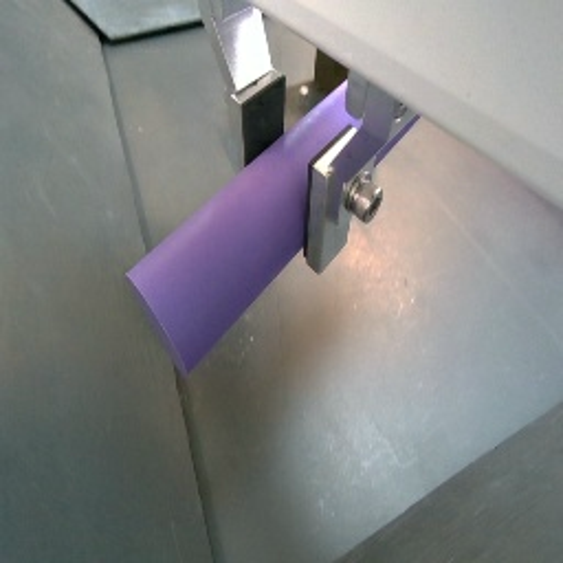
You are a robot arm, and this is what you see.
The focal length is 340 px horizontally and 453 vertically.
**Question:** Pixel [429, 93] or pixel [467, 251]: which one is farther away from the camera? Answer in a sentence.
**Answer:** Pixel [467, 251] is the more distant one.

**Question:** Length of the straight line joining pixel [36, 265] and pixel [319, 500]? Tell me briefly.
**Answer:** roughly 181 mm

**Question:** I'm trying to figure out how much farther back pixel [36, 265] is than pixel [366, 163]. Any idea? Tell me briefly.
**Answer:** Roughly 59 mm farther from the camera.

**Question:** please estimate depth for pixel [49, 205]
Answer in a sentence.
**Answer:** I'd say 215 mm.

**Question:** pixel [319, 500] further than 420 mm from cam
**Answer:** Nope

